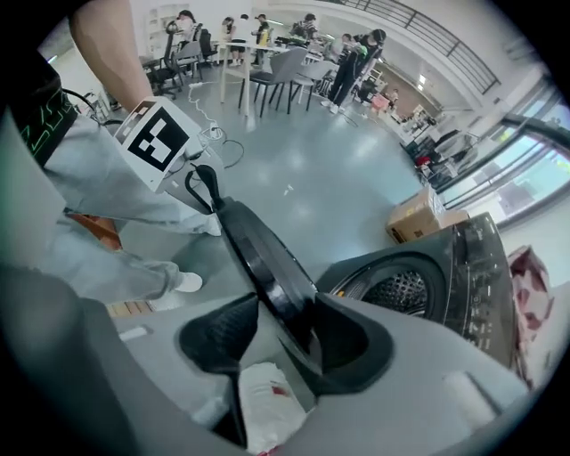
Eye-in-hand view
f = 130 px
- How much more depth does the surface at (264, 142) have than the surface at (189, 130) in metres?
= 1.003
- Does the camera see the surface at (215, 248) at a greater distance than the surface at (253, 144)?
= nope
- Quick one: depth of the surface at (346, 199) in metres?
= 1.124
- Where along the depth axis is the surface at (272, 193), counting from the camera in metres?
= 0.952
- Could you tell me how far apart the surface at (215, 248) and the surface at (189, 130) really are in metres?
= 0.732
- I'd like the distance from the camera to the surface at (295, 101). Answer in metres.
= 1.606
